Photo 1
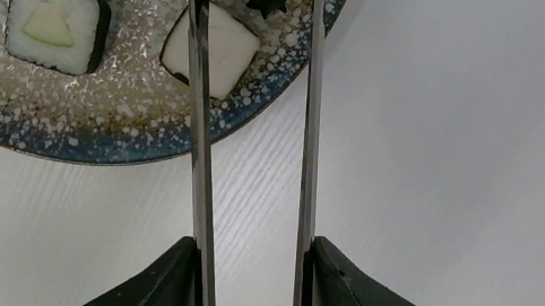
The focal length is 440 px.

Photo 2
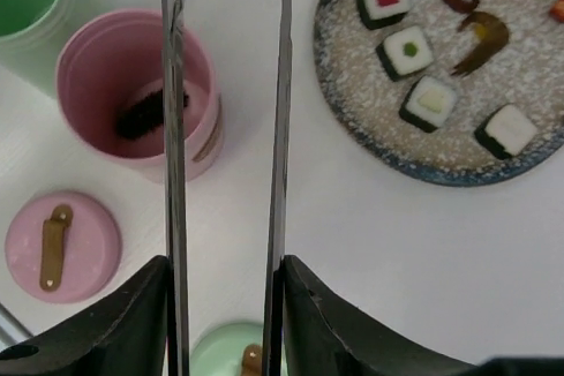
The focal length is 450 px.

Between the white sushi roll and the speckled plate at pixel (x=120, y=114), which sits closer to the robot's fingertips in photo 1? the white sushi roll
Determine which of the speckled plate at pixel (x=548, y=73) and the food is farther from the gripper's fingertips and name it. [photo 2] the speckled plate
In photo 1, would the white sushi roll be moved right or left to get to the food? left
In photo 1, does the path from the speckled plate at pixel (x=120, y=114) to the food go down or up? up
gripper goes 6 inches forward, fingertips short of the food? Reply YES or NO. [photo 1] NO
